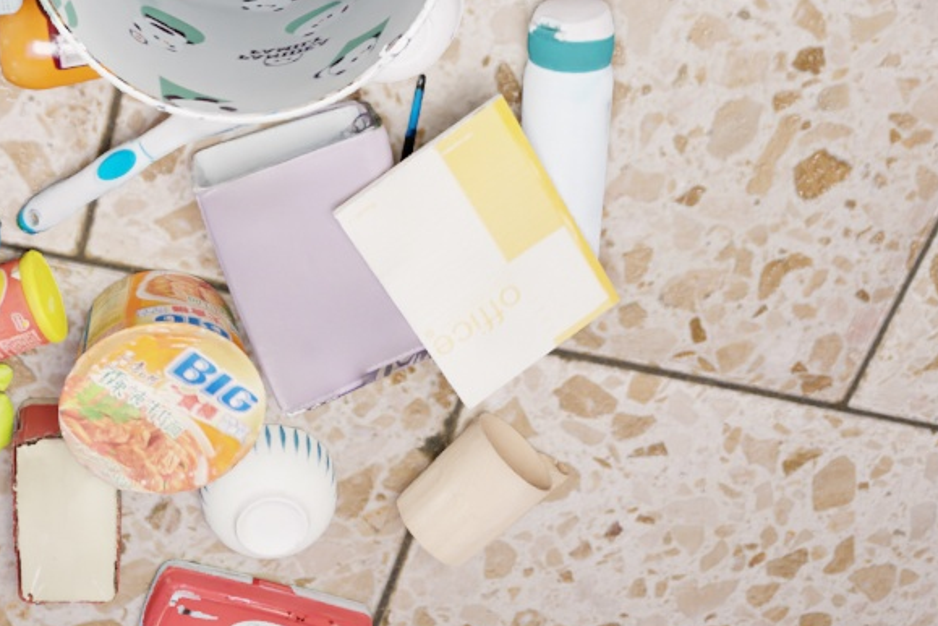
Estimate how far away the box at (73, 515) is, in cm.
119.8
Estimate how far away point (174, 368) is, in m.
1.070
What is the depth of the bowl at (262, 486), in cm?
122.5
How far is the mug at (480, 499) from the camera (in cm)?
124.7
